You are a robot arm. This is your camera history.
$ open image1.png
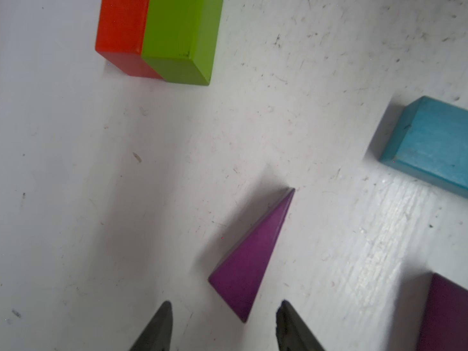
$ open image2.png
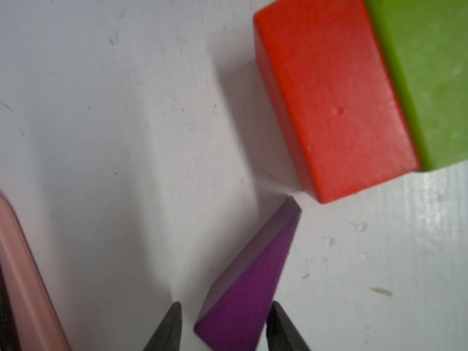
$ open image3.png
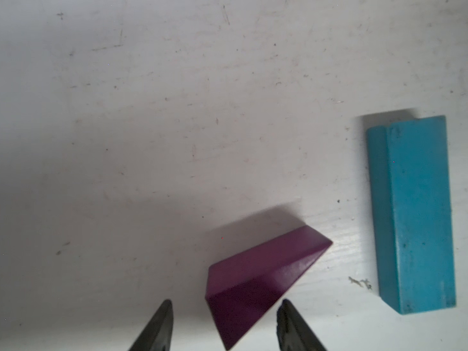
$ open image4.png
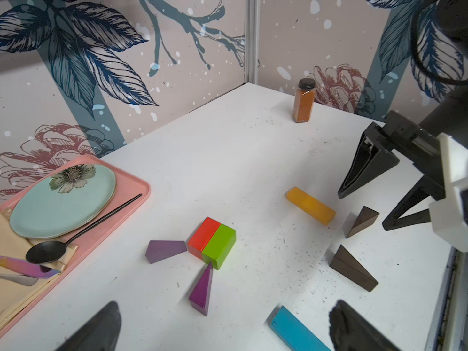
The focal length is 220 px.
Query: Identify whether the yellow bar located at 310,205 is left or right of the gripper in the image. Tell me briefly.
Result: right
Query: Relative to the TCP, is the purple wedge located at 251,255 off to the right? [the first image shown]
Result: Yep
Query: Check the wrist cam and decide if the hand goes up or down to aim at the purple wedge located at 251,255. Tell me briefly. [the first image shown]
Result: Looks like up.
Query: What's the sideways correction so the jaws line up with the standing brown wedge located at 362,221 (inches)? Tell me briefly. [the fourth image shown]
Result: It comes to 9.1 in to the right.
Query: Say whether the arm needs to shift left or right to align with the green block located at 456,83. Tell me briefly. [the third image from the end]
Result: For the green block located at 456,83, it's right.
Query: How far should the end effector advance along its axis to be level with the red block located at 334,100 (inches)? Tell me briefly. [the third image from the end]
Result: Looks like 0.2 in.
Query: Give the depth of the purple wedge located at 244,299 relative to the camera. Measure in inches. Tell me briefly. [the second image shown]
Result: 3.0 in.
